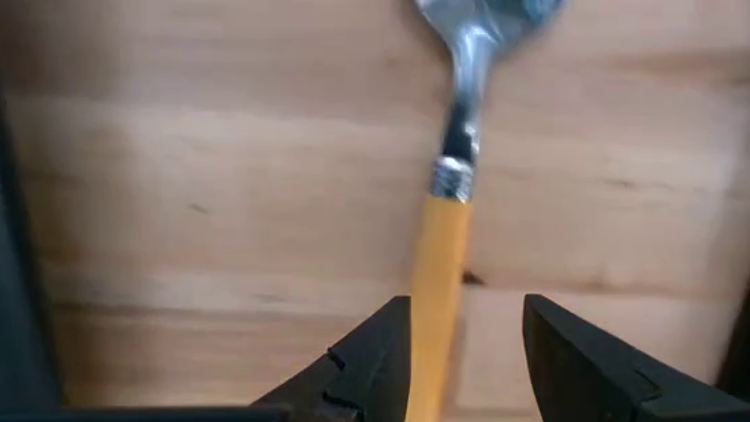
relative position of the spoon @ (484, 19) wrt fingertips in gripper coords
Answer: 0.00 m right, then 0.07 m up, then 0.02 m forward
